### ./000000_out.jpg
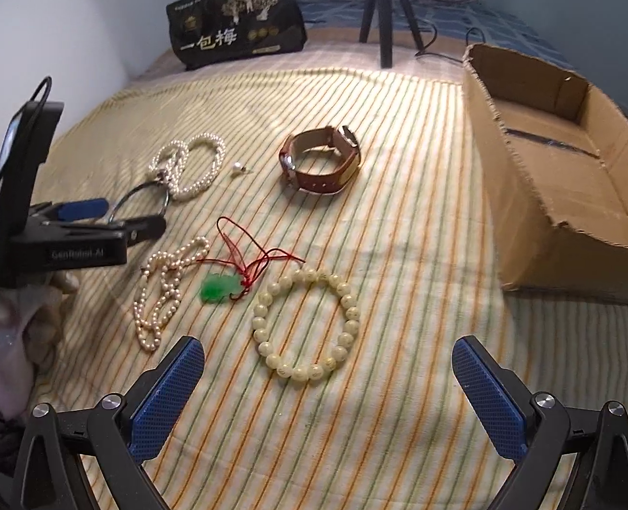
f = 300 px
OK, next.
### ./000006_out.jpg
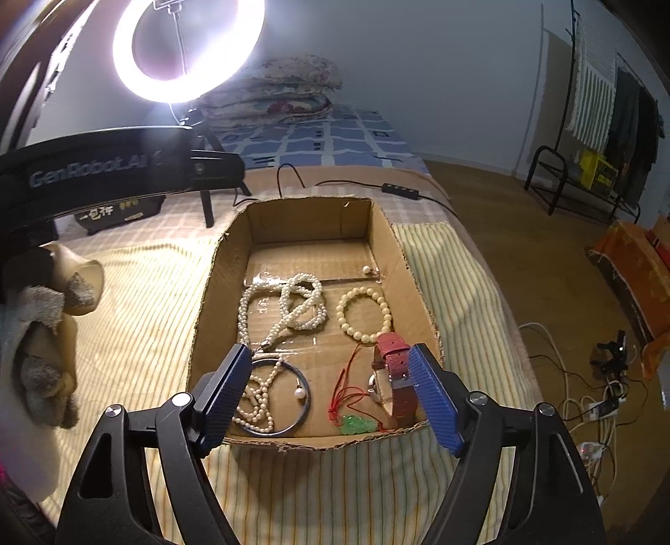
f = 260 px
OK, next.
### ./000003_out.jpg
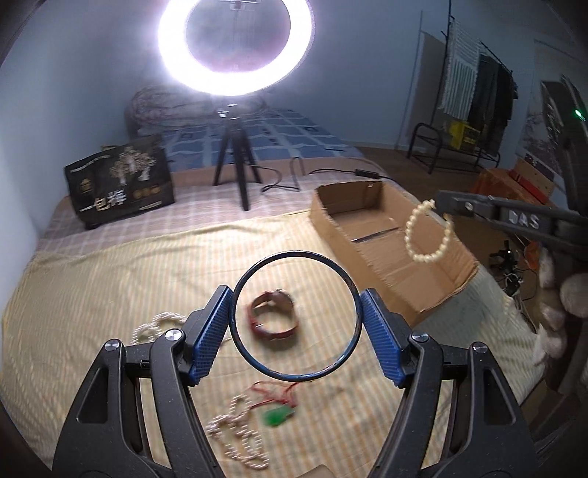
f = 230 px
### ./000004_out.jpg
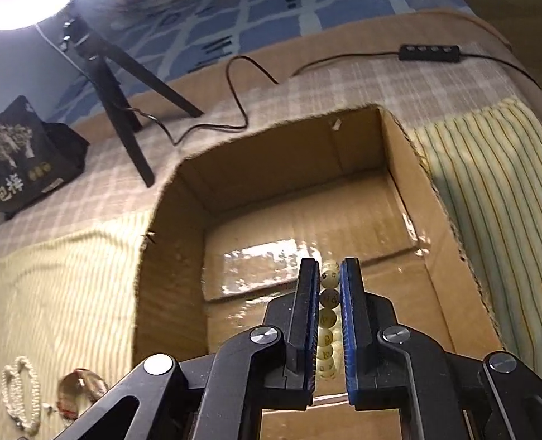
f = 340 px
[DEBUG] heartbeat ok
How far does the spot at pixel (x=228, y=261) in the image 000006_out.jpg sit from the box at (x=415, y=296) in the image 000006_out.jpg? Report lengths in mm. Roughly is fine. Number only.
188
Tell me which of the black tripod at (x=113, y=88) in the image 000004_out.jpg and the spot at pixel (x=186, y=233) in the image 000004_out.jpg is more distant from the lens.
black tripod at (x=113, y=88) in the image 000004_out.jpg
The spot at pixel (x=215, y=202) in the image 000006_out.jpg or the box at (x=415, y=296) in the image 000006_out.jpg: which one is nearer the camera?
box at (x=415, y=296) in the image 000006_out.jpg
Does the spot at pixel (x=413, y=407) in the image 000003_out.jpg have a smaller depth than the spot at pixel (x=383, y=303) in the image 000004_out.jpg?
yes
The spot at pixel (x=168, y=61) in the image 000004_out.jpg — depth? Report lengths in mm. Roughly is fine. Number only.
601
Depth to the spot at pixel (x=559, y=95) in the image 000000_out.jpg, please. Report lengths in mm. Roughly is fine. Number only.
211
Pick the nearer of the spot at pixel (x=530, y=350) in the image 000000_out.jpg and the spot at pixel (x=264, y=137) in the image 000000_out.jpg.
spot at pixel (x=530, y=350) in the image 000000_out.jpg
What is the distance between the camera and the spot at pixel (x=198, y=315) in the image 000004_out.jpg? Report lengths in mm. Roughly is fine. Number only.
232
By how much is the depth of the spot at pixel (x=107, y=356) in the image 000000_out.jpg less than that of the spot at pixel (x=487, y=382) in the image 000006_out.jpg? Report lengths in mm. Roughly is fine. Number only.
46
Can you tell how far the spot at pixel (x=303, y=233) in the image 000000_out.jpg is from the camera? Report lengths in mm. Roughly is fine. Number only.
184
